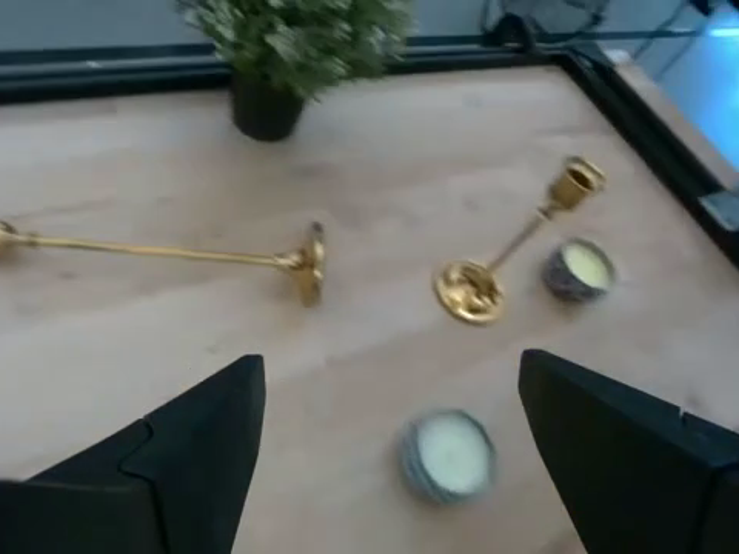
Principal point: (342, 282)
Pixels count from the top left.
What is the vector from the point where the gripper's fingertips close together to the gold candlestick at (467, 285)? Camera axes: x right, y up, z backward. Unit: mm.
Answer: (103, 16, -342)
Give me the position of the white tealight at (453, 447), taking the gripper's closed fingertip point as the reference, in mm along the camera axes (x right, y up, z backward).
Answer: (67, -95, -235)
